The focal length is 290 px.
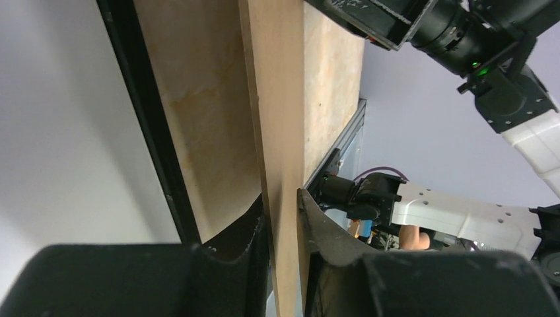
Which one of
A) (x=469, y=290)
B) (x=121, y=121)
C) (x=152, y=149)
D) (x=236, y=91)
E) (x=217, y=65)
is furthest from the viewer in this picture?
(x=236, y=91)

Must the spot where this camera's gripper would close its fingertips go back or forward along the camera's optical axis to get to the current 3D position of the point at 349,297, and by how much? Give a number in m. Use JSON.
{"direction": "back", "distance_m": 0.103}

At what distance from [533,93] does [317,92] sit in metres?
0.263

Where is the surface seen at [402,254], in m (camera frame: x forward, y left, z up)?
(0.034, -0.014, -0.011)

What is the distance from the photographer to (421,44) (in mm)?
318

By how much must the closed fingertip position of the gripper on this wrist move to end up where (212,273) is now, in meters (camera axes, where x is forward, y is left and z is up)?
(-0.105, 0.011, 0.002)

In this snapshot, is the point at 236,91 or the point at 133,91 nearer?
the point at 133,91

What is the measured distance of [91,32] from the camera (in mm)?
147

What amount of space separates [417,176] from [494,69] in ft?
1.852

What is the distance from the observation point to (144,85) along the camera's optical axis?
0.586 feet

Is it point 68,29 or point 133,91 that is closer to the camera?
point 68,29

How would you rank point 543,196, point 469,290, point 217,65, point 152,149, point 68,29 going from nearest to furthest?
point 469,290 → point 68,29 → point 152,149 → point 217,65 → point 543,196

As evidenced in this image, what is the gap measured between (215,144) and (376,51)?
56.2 centimetres

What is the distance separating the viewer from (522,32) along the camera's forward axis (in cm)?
29.0

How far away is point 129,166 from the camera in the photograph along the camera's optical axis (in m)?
0.188

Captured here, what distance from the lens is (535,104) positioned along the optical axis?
30.8 cm

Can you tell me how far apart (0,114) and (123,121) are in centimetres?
5.7

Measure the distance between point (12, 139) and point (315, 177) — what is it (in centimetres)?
45.0

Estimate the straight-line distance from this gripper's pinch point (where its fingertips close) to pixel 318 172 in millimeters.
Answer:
406

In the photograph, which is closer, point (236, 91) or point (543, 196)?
point (236, 91)

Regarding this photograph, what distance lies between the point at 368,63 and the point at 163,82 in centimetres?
61.6

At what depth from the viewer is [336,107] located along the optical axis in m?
0.558

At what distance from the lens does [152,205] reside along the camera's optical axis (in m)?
0.214

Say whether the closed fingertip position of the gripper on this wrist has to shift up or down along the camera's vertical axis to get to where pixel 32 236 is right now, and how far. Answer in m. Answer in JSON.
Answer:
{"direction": "down", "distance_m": 0.021}

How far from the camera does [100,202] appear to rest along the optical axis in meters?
0.176

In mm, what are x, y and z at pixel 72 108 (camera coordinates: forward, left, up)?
(149, 112, 26)

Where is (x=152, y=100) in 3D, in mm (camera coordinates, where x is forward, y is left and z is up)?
(186, 87, 38)
